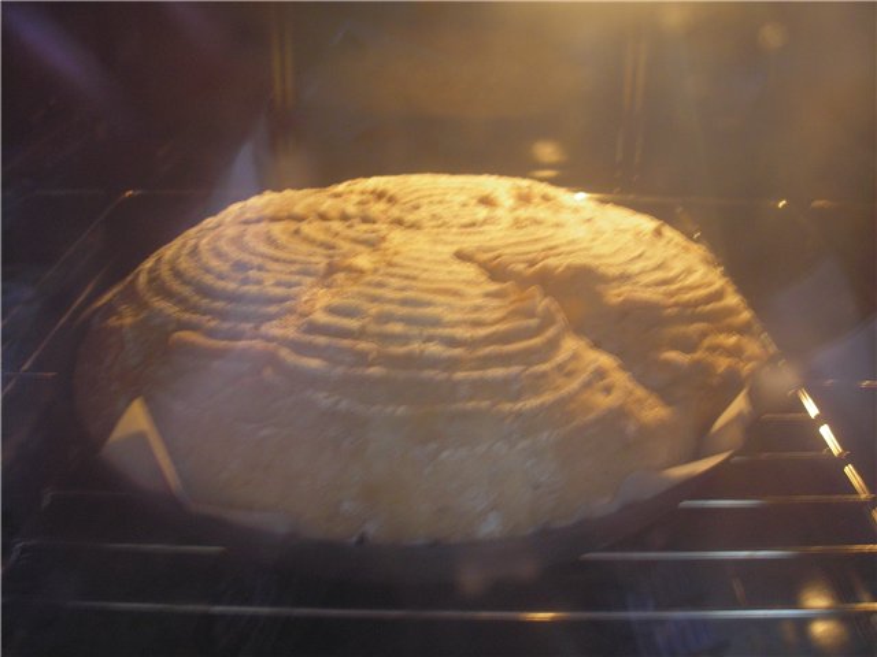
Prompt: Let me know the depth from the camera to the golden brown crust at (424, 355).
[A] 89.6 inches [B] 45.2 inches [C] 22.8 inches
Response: [C] 22.8 inches

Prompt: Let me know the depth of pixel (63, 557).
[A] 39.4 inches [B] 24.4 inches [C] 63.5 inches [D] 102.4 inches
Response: [B] 24.4 inches

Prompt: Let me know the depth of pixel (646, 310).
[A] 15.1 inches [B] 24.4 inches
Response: [B] 24.4 inches

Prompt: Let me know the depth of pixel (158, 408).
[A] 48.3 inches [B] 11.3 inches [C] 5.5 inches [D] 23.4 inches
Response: [D] 23.4 inches

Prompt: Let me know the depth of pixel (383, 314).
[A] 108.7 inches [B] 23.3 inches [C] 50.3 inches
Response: [B] 23.3 inches

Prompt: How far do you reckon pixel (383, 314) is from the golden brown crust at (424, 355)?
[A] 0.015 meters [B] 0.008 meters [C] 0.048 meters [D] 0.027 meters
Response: [D] 0.027 meters

